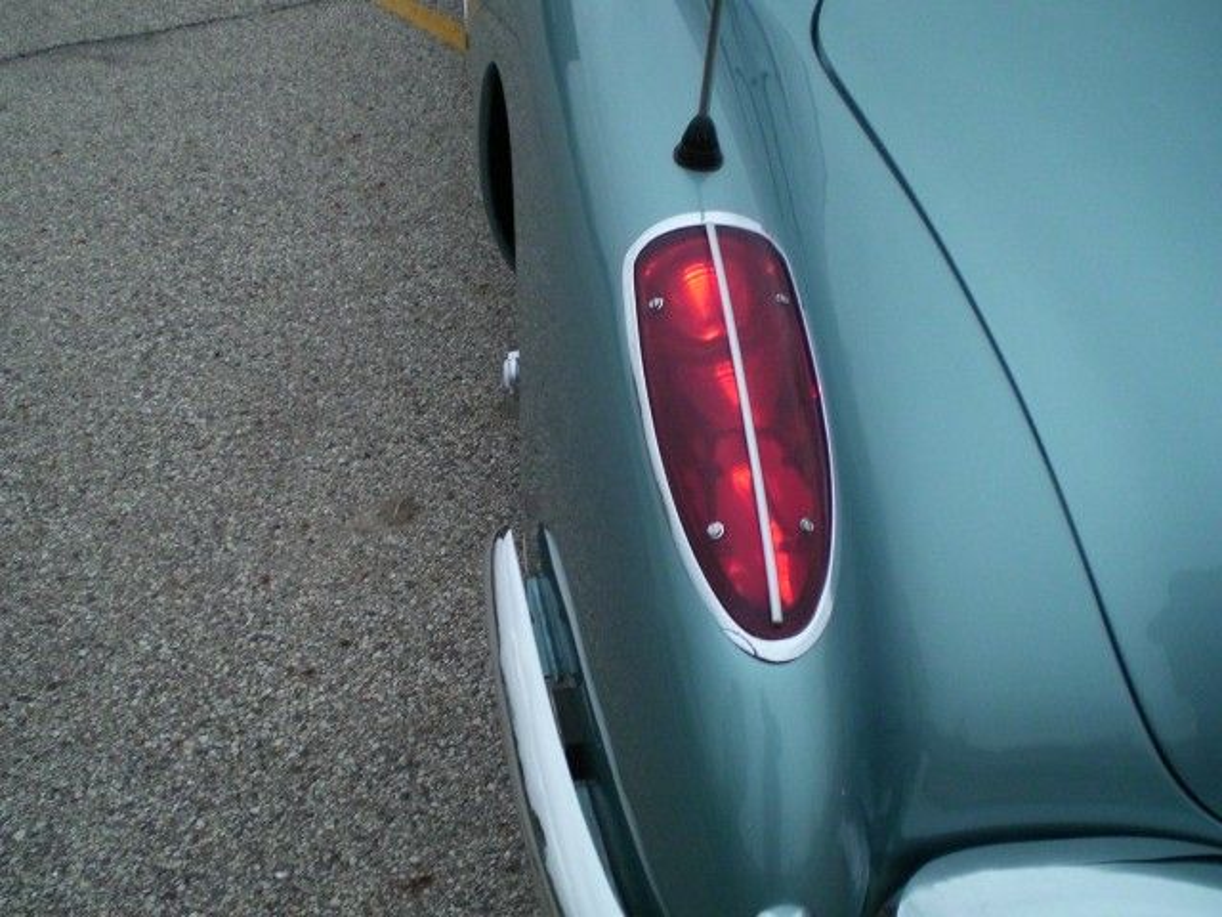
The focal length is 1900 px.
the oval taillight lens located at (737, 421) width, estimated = 9.8 centimeters
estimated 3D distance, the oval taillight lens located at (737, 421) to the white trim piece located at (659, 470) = 5.4 centimeters
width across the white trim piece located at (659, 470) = 9.9 centimeters
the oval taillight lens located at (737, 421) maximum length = 24.6 centimeters
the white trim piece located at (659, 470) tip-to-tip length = 25.3 centimeters
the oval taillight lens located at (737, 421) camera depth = 110.5 centimeters
